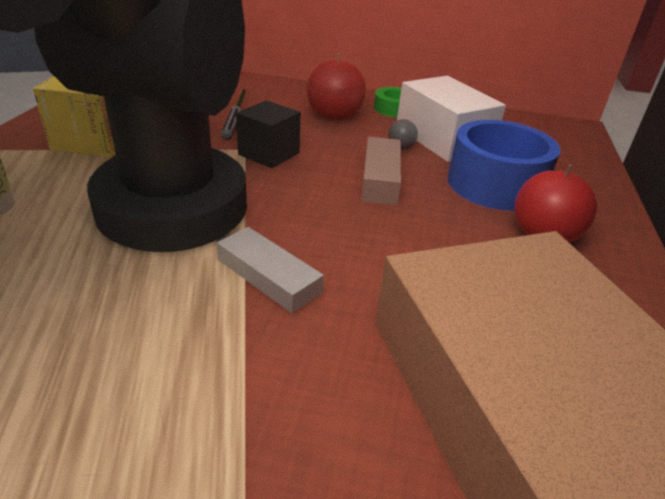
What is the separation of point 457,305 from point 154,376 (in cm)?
17.9

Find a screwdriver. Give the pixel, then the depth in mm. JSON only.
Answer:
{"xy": [231, 119], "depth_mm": 577}

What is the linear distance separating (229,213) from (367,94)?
362 mm

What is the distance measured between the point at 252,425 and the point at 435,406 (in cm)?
9.9

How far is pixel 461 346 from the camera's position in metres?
0.26

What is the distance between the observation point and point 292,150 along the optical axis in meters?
0.53

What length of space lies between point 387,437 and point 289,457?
54mm

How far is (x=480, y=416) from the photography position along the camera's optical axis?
23.6 cm

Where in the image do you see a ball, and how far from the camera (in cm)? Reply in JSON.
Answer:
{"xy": [403, 133], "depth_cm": 55.0}

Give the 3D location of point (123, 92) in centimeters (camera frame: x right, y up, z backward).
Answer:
(-14.0, 10.4, -35.0)

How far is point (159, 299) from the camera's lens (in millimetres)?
358

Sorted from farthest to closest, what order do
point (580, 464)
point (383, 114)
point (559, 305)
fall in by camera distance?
1. point (383, 114)
2. point (559, 305)
3. point (580, 464)

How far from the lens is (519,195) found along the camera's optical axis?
1.430ft

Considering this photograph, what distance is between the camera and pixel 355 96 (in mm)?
592

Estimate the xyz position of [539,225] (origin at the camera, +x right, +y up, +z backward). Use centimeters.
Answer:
(16.4, 1.9, -41.8)

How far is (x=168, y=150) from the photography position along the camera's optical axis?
1.235 feet

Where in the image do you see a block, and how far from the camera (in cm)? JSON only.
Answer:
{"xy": [268, 133], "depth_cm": 49.7}

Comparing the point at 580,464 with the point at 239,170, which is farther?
the point at 239,170

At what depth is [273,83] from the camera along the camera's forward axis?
71.1 centimetres

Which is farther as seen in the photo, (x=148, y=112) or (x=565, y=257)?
(x=148, y=112)
